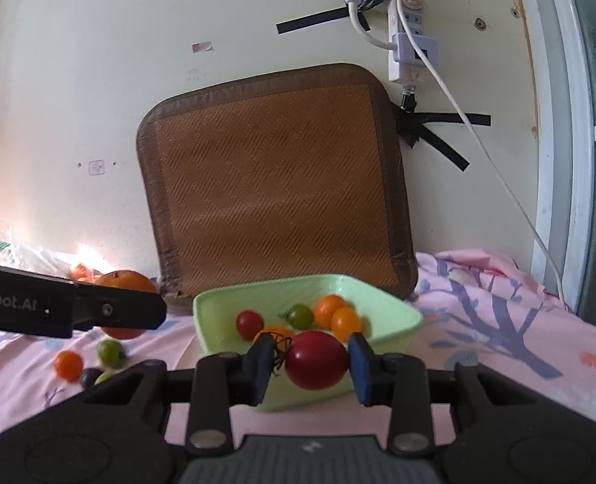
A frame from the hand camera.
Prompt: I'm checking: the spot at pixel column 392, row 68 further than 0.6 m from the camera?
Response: nope

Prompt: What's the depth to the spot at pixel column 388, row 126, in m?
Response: 0.463 m

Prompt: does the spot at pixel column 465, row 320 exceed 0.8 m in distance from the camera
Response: nope

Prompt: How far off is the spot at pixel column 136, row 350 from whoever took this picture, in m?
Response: 0.319 m

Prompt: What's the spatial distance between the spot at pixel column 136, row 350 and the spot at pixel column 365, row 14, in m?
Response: 0.552 m

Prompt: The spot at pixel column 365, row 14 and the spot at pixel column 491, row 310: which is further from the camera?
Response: the spot at pixel column 365, row 14

